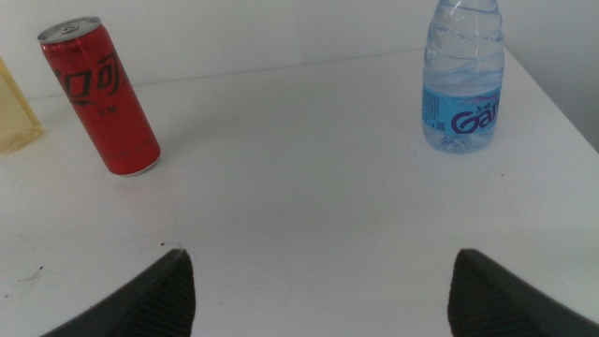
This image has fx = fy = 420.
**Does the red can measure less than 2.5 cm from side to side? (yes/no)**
no

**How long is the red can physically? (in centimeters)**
15.5

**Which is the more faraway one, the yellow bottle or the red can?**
yellow bottle

